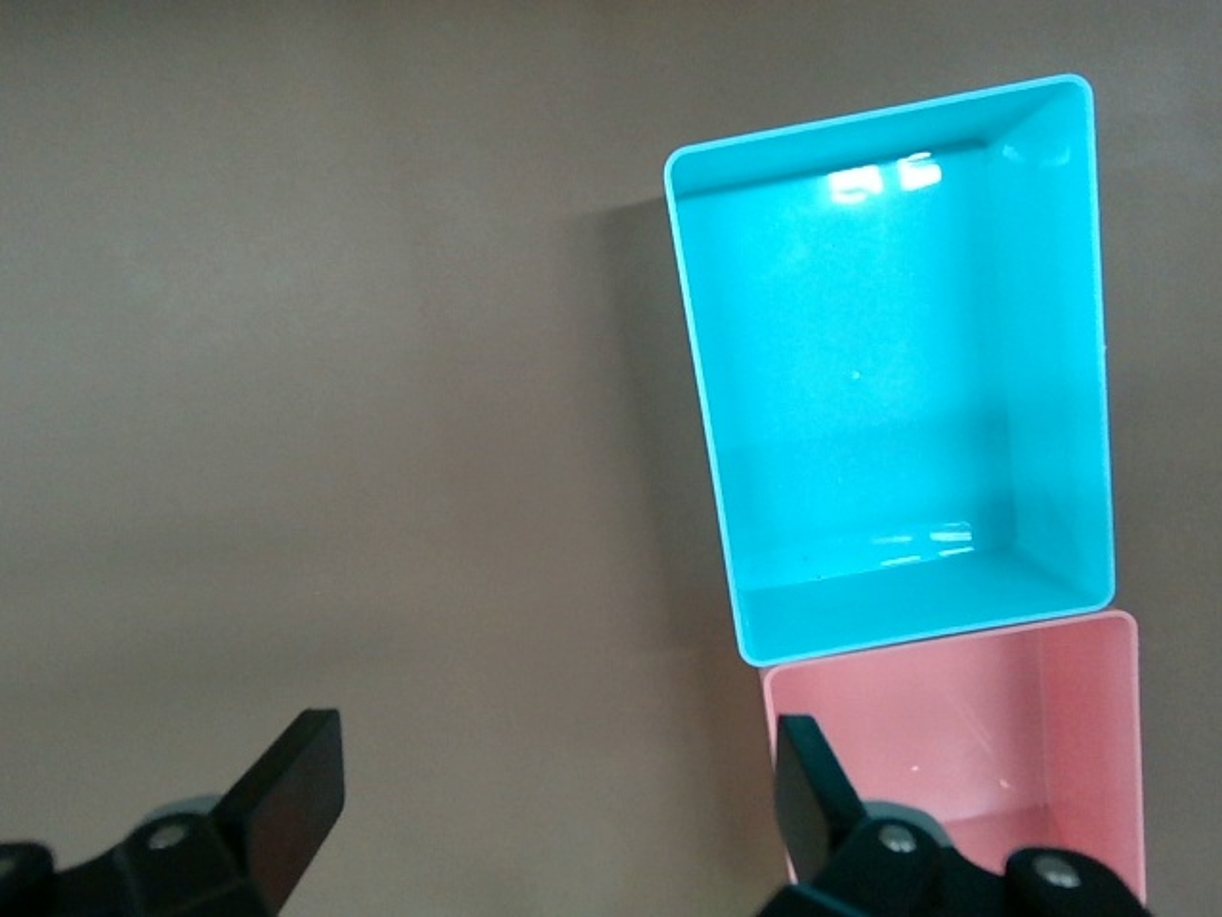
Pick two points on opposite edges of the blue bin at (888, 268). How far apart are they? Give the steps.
Physical size ≈ 25.3 cm
Opposite edges: (702, 404), (1102, 341)
Apparent size = √((1102 - 702)² + (404 - 341)²) = 405 px
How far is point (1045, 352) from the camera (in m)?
0.487
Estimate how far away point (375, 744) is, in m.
0.598
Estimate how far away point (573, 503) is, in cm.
55.7
